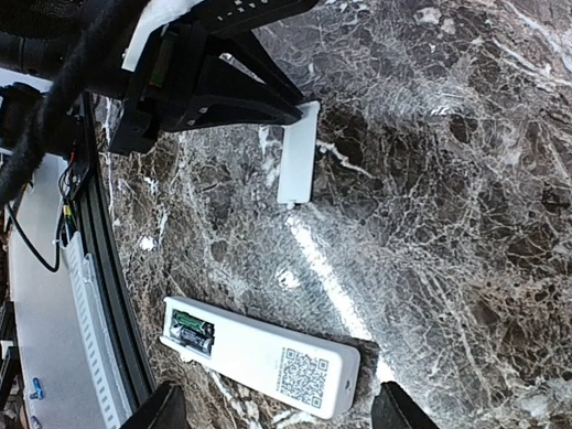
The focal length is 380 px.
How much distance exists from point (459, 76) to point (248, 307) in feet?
0.592

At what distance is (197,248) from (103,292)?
0.173m

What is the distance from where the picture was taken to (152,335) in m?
0.297

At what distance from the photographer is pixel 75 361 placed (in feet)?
1.295

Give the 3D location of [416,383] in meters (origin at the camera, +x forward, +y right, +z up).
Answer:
(0.159, 0.061, -0.079)

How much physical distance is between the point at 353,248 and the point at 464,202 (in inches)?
2.44

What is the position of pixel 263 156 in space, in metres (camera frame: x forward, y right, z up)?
(0.245, -0.014, 0.038)

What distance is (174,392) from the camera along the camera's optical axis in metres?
0.086

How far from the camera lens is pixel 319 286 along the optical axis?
0.203m

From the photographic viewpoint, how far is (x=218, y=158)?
275 mm

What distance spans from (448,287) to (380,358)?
1.90 inches

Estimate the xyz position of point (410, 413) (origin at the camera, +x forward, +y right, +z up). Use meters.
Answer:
(0.075, 0.028, -0.045)

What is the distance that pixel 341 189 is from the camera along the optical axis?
0.668 ft

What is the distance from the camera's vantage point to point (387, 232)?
0.183 m

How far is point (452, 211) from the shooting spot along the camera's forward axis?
16.3 centimetres

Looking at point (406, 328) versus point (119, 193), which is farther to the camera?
point (119, 193)

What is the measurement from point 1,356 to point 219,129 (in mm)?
871

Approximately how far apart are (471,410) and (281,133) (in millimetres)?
191

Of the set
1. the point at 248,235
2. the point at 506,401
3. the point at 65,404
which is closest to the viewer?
the point at 506,401

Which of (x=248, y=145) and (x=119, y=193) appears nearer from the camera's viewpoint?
(x=248, y=145)

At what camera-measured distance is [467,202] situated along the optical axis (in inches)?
6.24

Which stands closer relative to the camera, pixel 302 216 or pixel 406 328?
pixel 406 328

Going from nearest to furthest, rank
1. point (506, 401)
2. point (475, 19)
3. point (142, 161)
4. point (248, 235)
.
point (506, 401), point (475, 19), point (248, 235), point (142, 161)
